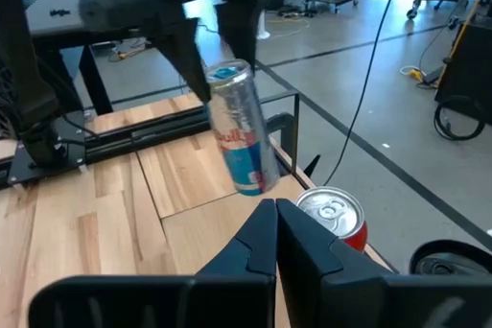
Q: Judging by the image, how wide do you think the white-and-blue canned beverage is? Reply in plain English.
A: 4.7 cm or so.
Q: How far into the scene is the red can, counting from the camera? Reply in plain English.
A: The depth is 24.9 cm.
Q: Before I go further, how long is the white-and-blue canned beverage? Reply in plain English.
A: It comes to about 13.9 cm.
